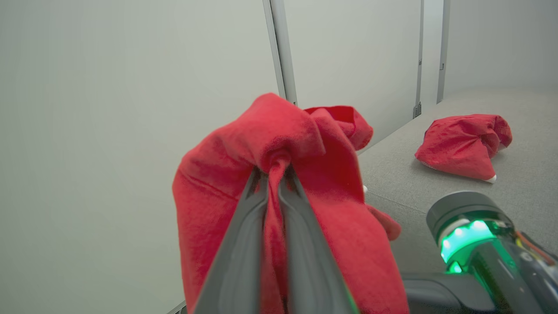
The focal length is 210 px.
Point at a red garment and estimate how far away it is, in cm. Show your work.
Pixel: (464, 138)
Opposite edges: (457, 174), (470, 114)
Apparent size = √((470 − 457)² + (174 − 114)²) = 61 px
Real size ≈ 12.2 cm
Depth = focal length × real size ÷ apparent size = 210 × 12.2 ÷ 61 = 42.0 cm
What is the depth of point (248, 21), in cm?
57.6
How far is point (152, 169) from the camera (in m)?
0.496
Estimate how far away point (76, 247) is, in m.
0.429
